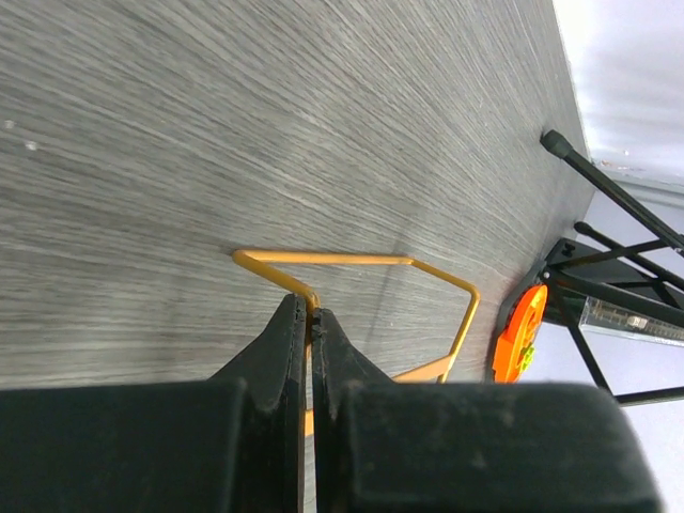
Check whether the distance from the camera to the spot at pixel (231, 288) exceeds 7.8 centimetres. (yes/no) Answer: Yes
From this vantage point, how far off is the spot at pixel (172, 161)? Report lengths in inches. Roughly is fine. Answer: 6 inches
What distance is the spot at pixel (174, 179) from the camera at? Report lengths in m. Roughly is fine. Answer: 0.14 metres
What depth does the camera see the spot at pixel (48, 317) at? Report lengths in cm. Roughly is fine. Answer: 13 centimetres
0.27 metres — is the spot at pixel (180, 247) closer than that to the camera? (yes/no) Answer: Yes
